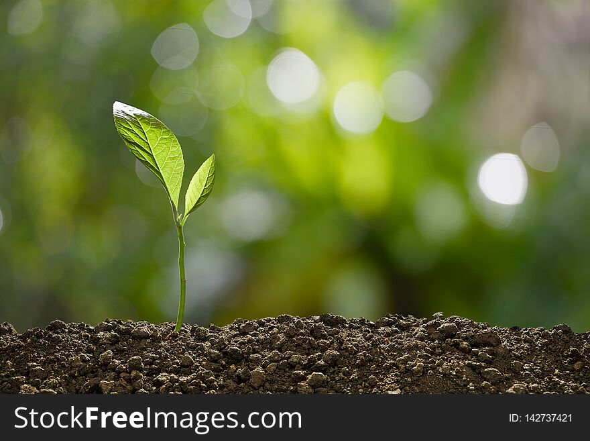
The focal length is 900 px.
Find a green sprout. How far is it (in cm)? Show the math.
Location: (165, 170)
Edges: (135, 107), (181, 327)
Span in pixels = √((181 - 135)² + (327 - 107)²) = 225 px
Physical span ≈ 9.6 cm
Depth = focal length · physical span / span in pixels = 900 · 9.6 / 225 = 38.4 cm
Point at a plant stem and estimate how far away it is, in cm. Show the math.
Location: (181, 276)
Edges: (177, 331), (181, 224)
Span in pixels = √((181 - 177)² + (331 - 224)²) = 107 px
Physical span ≈ 4.6 cm
Depth = focal length · physical span / span in pixels = 900 · 4.6 / 107 = 38.7 cm
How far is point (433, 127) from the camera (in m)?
0.567
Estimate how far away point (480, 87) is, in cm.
56.9
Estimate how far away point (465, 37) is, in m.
0.571
